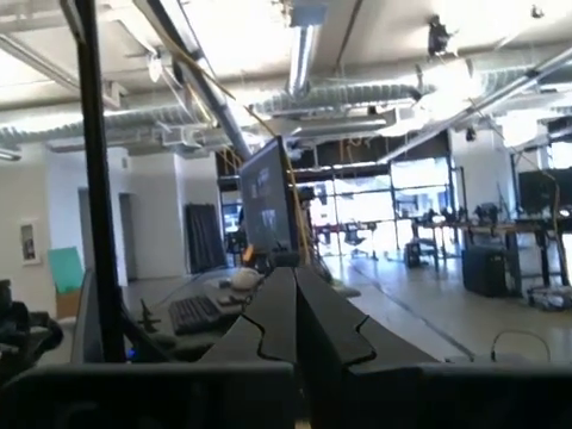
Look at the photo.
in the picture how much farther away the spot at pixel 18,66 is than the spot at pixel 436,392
~11.5 feet
